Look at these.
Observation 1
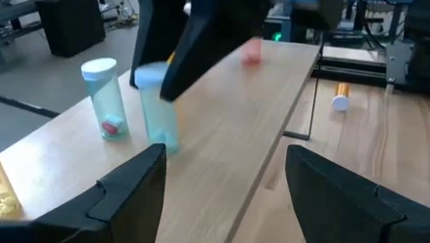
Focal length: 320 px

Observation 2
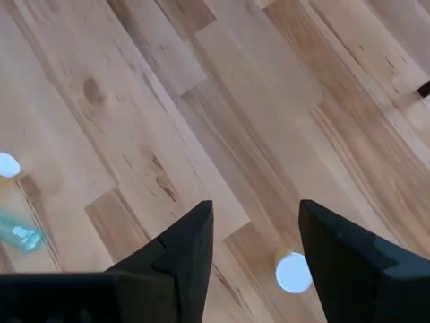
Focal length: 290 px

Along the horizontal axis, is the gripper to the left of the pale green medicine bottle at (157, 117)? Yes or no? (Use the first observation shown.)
No.
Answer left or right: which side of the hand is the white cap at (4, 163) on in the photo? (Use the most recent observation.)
Left.
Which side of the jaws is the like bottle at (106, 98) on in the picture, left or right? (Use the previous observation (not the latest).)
Left.
